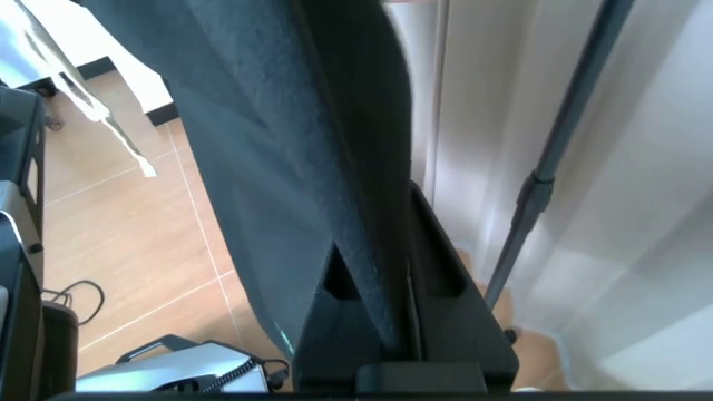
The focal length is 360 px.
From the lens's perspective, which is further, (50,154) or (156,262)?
(50,154)

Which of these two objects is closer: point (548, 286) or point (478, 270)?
point (548, 286)

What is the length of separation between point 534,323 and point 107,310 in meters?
1.467

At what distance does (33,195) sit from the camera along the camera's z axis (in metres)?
0.434

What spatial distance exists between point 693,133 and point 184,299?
1436mm

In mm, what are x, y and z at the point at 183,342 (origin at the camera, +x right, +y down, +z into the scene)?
(-467, 377, 961)

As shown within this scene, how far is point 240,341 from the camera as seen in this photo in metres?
1.192

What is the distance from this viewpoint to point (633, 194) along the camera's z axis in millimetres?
609

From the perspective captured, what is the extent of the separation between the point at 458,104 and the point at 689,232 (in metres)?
0.523

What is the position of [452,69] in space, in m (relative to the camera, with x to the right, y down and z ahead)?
(0.231, -0.317, 0.839)

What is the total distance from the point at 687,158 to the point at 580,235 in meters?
0.251

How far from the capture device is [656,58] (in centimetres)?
44.8

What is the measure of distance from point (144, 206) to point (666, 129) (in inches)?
69.99

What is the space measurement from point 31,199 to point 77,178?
64.62 inches

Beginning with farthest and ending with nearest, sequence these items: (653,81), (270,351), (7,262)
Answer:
(270,351)
(653,81)
(7,262)

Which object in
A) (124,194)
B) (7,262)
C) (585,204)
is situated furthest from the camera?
(124,194)

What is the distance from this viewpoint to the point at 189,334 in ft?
3.982

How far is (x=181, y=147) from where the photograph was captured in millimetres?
1840

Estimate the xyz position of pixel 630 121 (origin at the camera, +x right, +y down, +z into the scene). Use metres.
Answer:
(0.401, -0.120, 0.513)

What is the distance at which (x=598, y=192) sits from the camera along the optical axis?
24.74 inches

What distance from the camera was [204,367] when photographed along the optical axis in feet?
2.927

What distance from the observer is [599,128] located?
1.910 feet

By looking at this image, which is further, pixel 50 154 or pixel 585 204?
pixel 50 154
